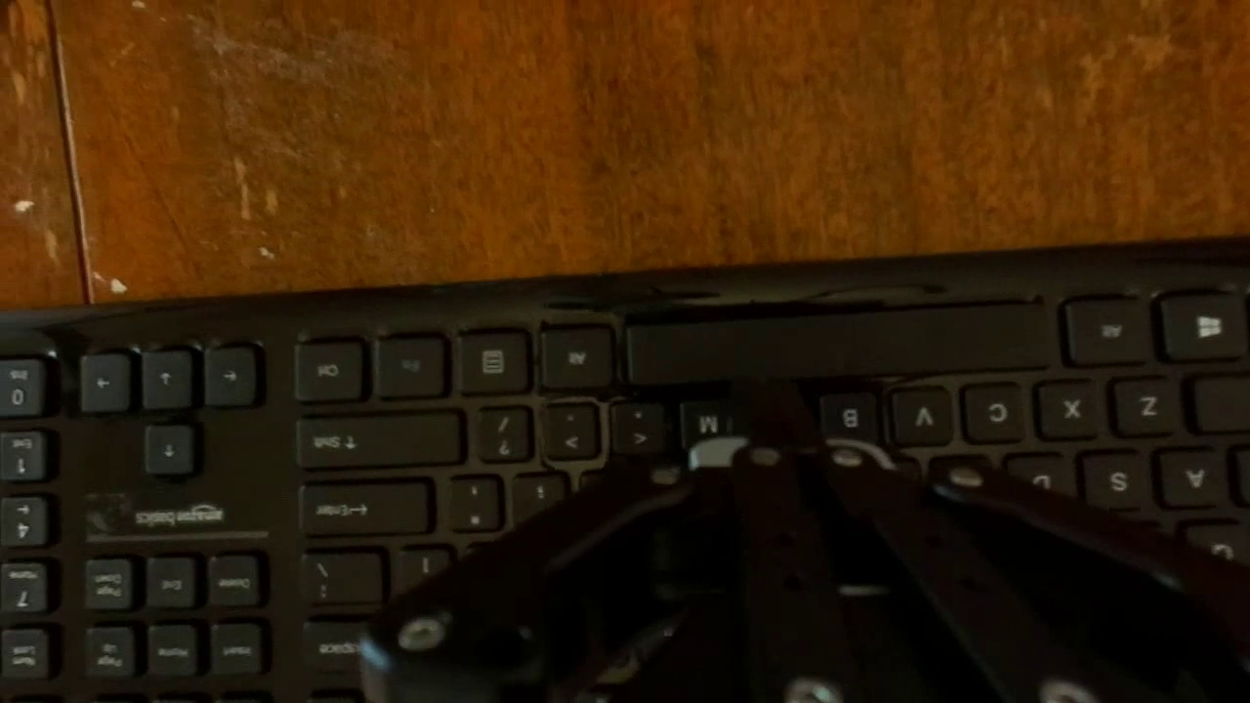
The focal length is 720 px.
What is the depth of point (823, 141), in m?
0.208
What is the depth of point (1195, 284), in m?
0.187
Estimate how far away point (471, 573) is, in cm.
9.6
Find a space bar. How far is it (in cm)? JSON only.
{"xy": [839, 343], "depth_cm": 19.3}
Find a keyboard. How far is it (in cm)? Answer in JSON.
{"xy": [175, 488], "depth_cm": 20.8}
